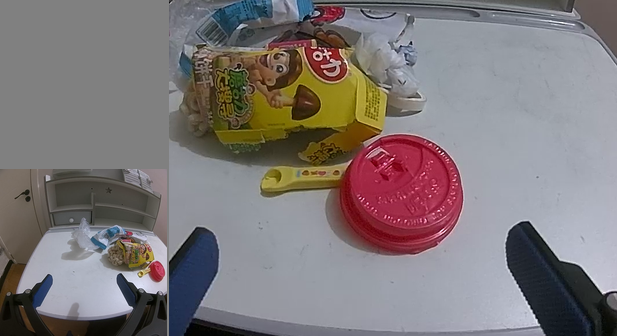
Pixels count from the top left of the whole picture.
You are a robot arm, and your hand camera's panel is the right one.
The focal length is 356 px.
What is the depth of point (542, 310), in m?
0.081
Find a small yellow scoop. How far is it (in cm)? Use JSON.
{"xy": [303, 178], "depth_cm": 24.4}
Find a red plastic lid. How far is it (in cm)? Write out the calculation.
Location: (398, 195)
Edge pixels: (351, 160), (453, 228)
Apparent size = √((453 - 351)² + (228 - 160)²) = 123 px
True size ≈ 7.8 cm
Depth = focal length · true size / apparent size = 356 · 7.8 / 123 = 22.6 cm
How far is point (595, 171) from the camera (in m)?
0.246
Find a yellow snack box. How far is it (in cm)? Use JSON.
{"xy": [286, 95], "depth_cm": 24.2}
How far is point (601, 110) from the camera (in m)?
0.297
